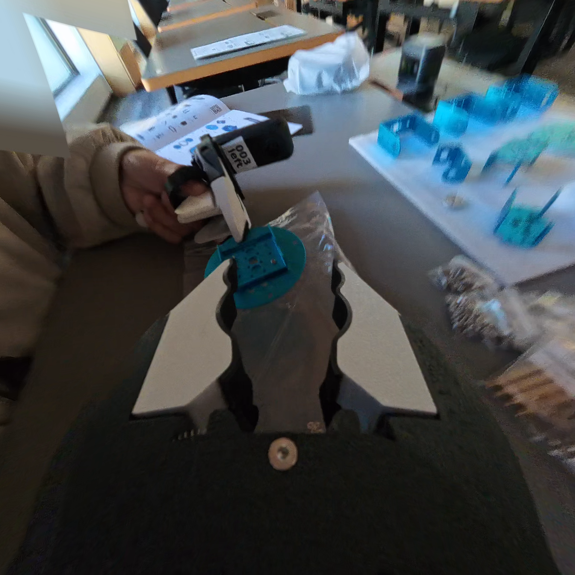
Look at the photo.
which is nearer, pixel (534, 334) or pixel (252, 549)
pixel (252, 549)

What's the straight distance from pixel (252, 549) over to pixel (300, 0)? Report lengths in inches.
186.7 inches

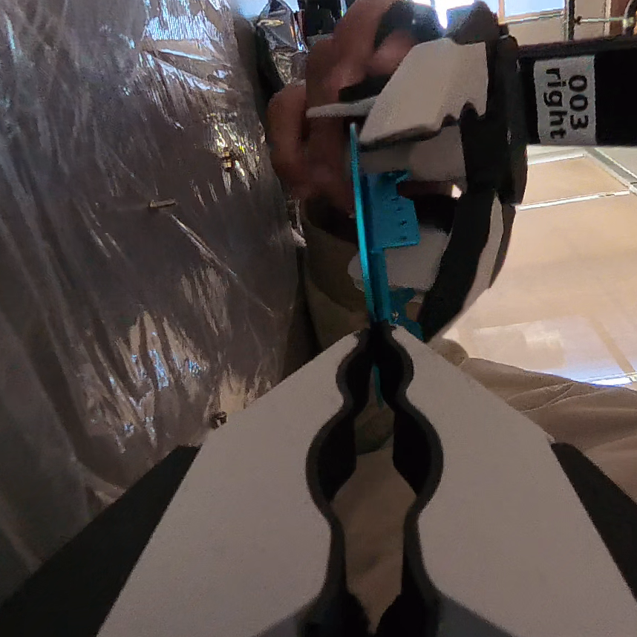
which is nearer, pixel (313, 471) or pixel (90, 483)
pixel (313, 471)

What's the straight distance from pixel (367, 127) over to pixel (90, 483)? Report lengths in inches.
4.6 inches

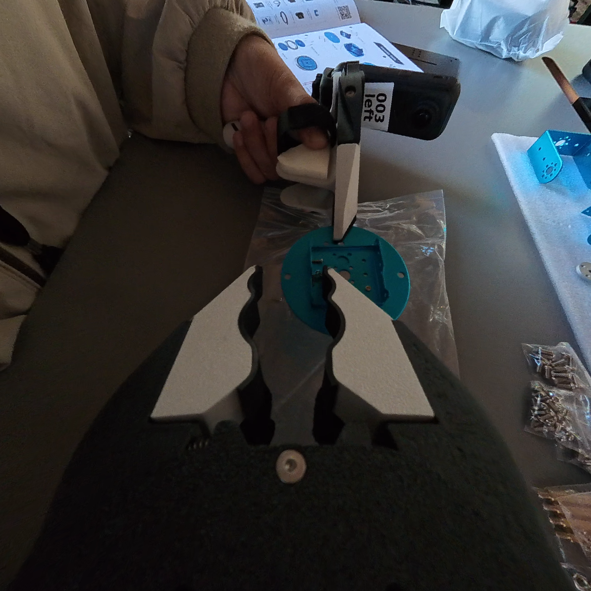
which is nearer, pixel (569, 566) or pixel (485, 211)
pixel (569, 566)

What's the straight distance from pixel (578, 44) over to pixel (485, 211)? Report lengths in inches.
20.4 inches

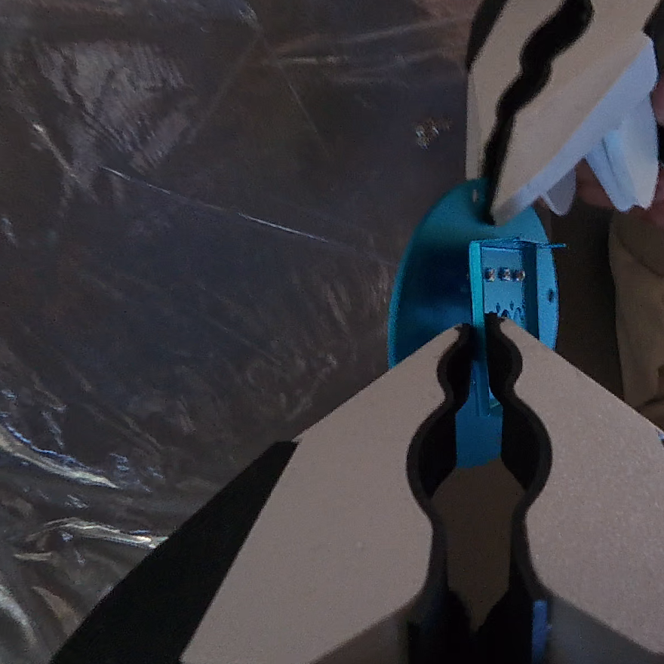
which is nearer, pixel (514, 490) or pixel (438, 8)
pixel (438, 8)

What's the straight distance from pixel (432, 360) over to pixel (656, 116)? Report lengths in inches.
5.1 inches

